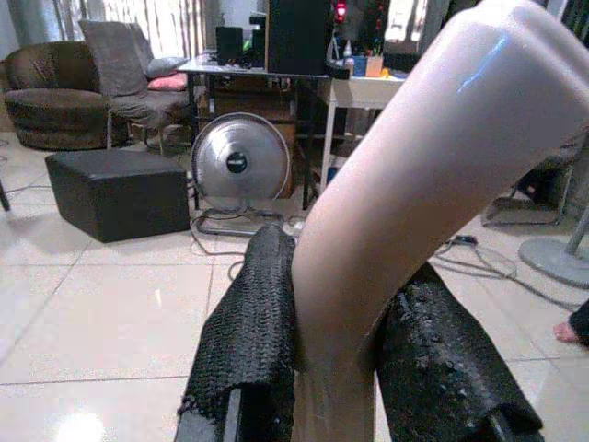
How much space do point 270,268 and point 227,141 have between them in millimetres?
1445

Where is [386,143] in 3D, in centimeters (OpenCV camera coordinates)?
(1.5, -1.2, 6.2)

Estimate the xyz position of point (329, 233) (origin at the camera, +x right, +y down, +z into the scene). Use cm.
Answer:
(0.6, 0.3, 6.6)

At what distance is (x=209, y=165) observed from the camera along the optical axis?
1.477 metres

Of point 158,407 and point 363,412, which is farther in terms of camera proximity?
point 158,407

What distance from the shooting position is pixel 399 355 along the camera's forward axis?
62 millimetres

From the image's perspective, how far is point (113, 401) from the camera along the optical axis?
875mm

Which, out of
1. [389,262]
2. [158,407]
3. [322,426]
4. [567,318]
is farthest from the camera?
[567,318]

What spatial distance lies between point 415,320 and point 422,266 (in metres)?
0.016

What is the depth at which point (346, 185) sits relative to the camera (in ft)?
0.219

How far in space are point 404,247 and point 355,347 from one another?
23 mm

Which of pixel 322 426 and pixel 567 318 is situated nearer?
pixel 322 426

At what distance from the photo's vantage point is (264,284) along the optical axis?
0.068 m

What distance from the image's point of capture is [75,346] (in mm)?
1003

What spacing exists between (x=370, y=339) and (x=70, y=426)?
100.4 cm

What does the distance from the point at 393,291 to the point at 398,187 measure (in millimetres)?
19

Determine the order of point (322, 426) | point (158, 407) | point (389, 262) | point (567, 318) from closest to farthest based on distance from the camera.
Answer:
point (389, 262) → point (322, 426) → point (158, 407) → point (567, 318)

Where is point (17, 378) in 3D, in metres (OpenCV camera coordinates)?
(-0.677, 0.393, 0.916)

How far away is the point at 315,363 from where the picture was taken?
0.075 m

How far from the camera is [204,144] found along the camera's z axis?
4.837 ft

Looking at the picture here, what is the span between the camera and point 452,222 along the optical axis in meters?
0.064

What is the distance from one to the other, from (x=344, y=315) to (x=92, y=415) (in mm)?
1004

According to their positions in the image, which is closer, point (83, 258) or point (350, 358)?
point (350, 358)
